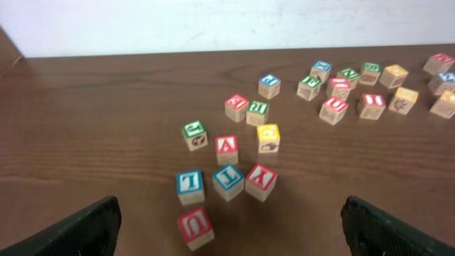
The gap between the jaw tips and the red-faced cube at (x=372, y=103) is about 36.5 centimeters.
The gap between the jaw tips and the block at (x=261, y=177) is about 19.9 centimeters.
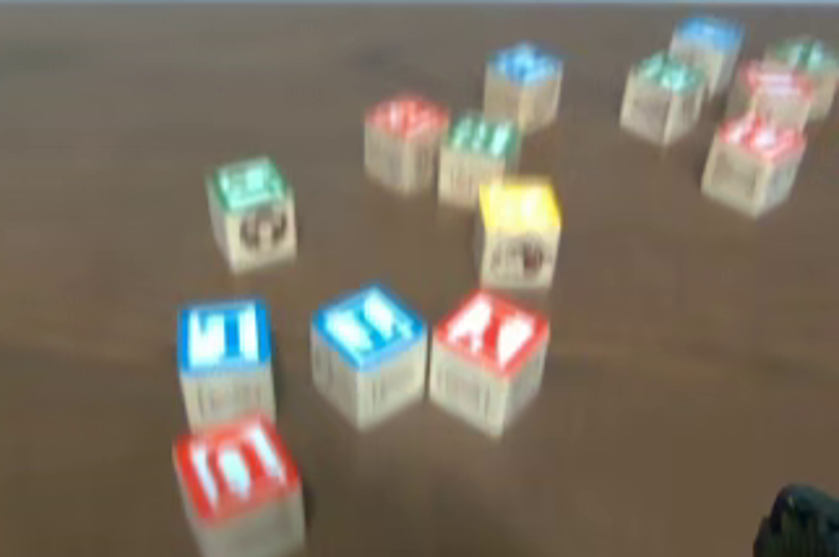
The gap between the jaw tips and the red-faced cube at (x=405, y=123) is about 31.2 centimeters.
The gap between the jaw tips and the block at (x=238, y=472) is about 15.4 centimeters.
